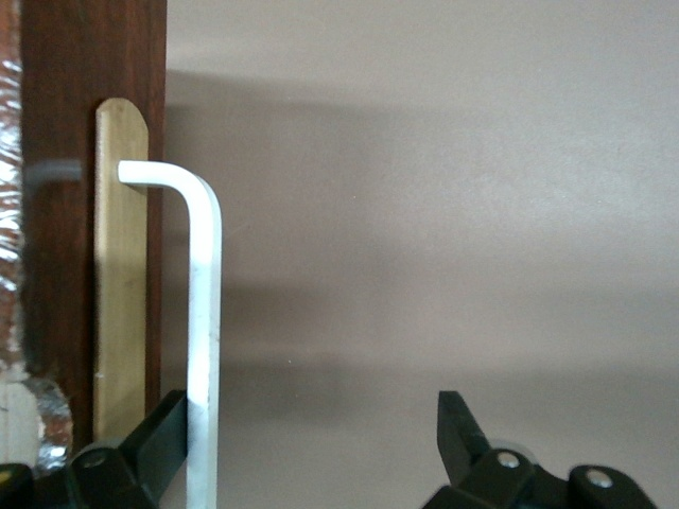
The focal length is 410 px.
Side offset from my fingertips to the handle at (x=201, y=318)? left 37 millimeters
How far is the handle at (x=201, y=318) from where the picture was taken? about 136 millimeters
